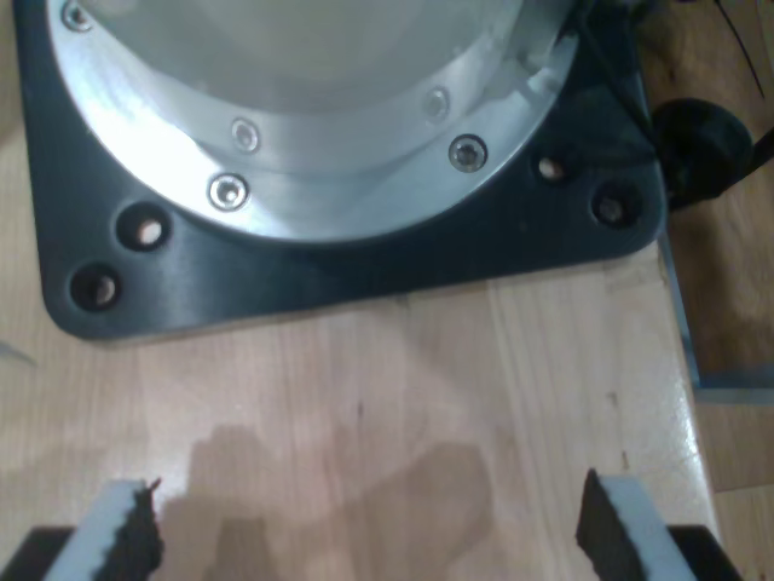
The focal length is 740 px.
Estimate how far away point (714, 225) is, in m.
0.958
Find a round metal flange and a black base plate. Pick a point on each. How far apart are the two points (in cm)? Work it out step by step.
Round metal flange: at (382, 180), depth ≈ 16.3 cm
Black base plate: at (208, 277), depth ≈ 17.2 cm
Difference across the image ≈ 4.6 cm
Depth difference = 17.2 - 16.3 = 0.9 cm
Straight-line distance = √(difference across the image² + depth difference²) = √(4.6² + 0.9²) = 4.7 cm
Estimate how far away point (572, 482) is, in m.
0.172
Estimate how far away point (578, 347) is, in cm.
17.6
